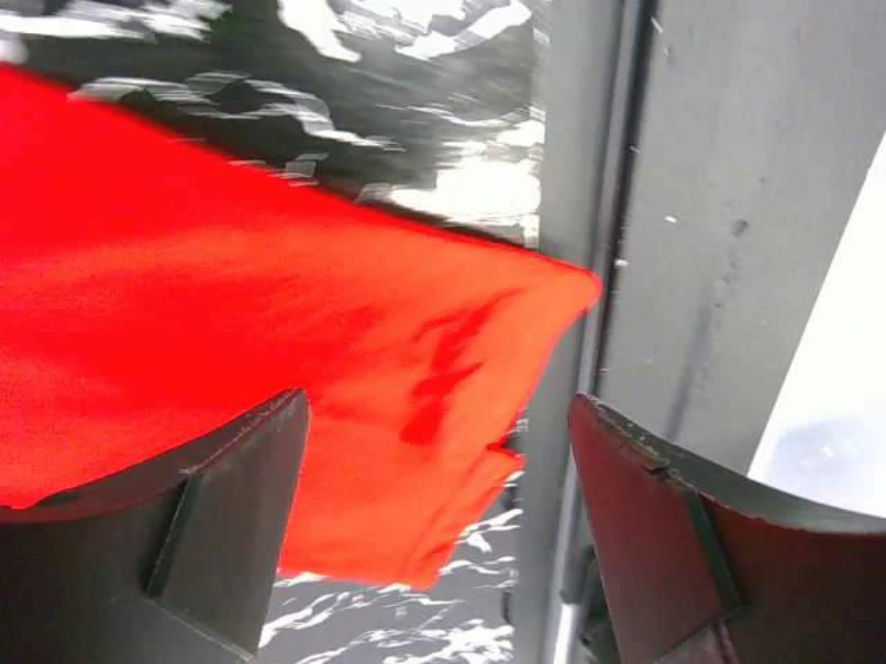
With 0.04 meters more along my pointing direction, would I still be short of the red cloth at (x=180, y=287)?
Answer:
Yes.
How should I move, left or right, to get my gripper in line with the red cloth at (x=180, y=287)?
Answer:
left
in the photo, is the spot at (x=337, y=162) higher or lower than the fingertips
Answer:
Higher.
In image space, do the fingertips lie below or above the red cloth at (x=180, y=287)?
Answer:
Below.
